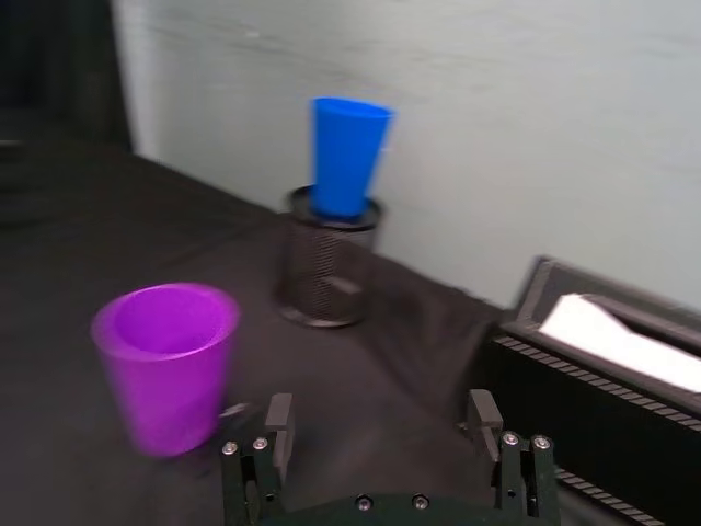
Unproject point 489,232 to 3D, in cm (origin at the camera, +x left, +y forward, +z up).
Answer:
(-24.0, 74.1, 5.3)

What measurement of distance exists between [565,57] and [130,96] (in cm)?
91.2

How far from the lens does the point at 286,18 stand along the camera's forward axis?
78.5 cm

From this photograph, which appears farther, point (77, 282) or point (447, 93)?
point (447, 93)

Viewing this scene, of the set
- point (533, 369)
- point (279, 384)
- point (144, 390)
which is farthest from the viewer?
point (279, 384)

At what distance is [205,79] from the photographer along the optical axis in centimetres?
93.0

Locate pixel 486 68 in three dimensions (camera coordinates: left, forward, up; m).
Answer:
(-0.208, 0.650, 0.296)

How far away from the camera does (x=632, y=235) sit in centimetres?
63.3

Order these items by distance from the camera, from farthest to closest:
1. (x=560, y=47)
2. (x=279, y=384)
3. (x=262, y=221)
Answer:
(x=560, y=47) → (x=262, y=221) → (x=279, y=384)

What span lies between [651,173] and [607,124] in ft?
0.299

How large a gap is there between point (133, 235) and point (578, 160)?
0.608m

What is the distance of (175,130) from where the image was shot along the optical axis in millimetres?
1032

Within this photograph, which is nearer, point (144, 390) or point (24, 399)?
point (144, 390)

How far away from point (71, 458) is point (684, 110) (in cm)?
73.3

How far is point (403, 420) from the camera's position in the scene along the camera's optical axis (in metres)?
0.292

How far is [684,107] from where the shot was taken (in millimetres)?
553

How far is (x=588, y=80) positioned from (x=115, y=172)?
0.667m

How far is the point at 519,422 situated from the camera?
26.5cm

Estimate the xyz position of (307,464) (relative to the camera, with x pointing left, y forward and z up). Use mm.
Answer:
(25, 253, -118)

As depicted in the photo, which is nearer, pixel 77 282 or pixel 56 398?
pixel 56 398

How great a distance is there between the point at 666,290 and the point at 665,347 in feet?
1.593

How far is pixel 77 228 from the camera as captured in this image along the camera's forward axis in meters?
0.446

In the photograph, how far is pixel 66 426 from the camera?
0.813ft
